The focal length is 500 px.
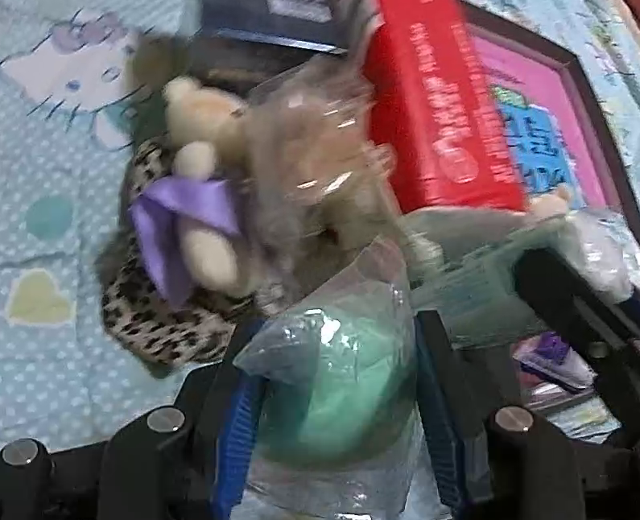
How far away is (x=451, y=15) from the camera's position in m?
0.244

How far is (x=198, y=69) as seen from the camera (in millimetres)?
216

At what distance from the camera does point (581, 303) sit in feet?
0.443

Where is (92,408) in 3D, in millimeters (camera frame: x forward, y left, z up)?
(182, 93, -63)

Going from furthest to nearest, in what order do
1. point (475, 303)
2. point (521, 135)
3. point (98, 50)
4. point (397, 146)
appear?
1. point (521, 135)
2. point (98, 50)
3. point (397, 146)
4. point (475, 303)

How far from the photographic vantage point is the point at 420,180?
190mm

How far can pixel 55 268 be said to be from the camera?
19.5 centimetres

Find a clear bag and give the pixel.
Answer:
(348,410)

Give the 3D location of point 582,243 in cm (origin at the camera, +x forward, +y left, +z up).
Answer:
(13.9, -8.2, 0.3)

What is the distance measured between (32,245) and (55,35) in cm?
12.1

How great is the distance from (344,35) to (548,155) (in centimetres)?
23.6

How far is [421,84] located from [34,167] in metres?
0.184

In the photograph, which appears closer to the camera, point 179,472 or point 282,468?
point 179,472

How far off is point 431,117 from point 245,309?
11.9 centimetres

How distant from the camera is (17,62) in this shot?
208mm

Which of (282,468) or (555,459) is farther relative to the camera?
(282,468)

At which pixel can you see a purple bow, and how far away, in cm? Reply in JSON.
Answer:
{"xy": [199, 192], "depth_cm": 18.7}

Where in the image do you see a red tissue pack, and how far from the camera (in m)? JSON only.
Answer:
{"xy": [440, 96], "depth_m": 0.212}

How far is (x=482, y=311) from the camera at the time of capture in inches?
6.44

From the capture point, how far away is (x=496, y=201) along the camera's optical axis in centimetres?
20.4
